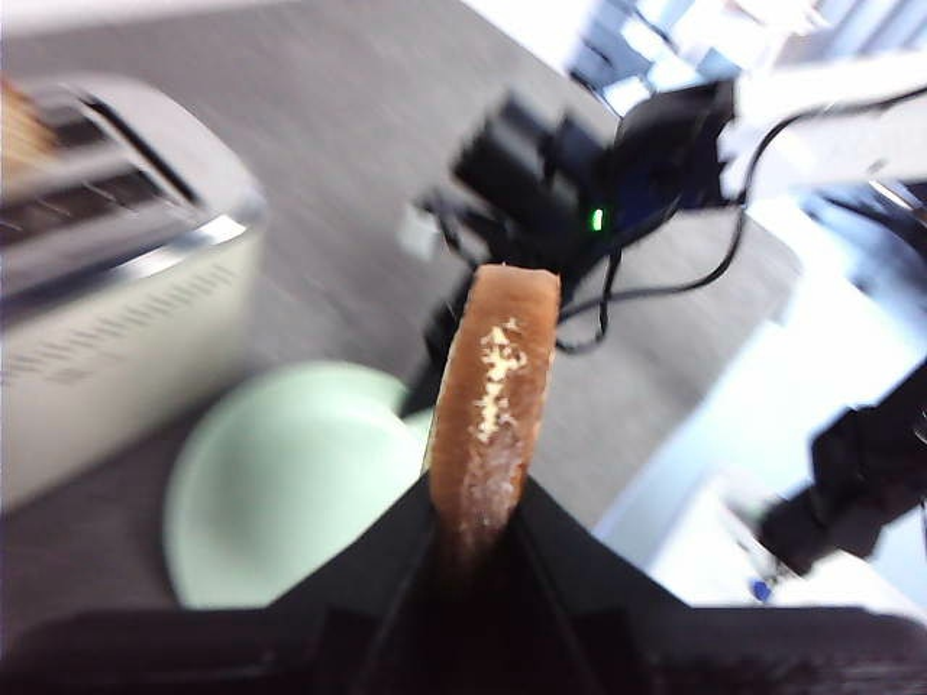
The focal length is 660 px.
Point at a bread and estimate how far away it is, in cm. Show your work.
Pixel: (493, 391)
Endpoints: (450, 591), (519, 268)
Apparent size = √((519 − 450)² + (591 − 268)²) = 330 px
Physical size ≈ 5.4 cm
Distance from the camera = focal length × physical size ÷ apparent size = 660 × 5.4 ÷ 330 = 10.8 cm
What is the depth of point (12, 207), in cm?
32.6
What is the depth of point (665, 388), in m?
0.649
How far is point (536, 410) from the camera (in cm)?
10.1
